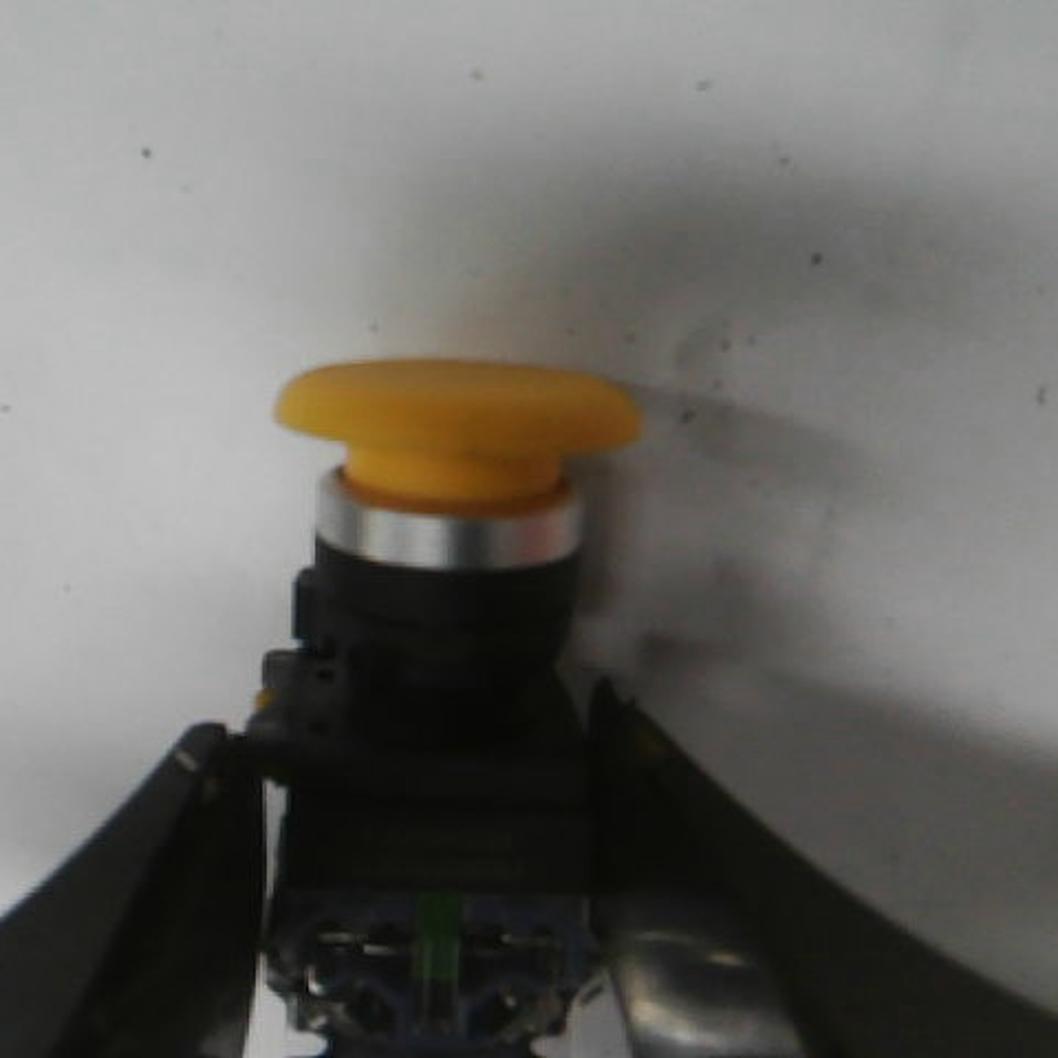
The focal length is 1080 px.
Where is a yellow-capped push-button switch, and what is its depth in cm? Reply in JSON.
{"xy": [446, 435], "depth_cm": 10.1}
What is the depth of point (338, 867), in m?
0.11
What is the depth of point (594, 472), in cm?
13.4
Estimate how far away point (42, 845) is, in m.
0.15
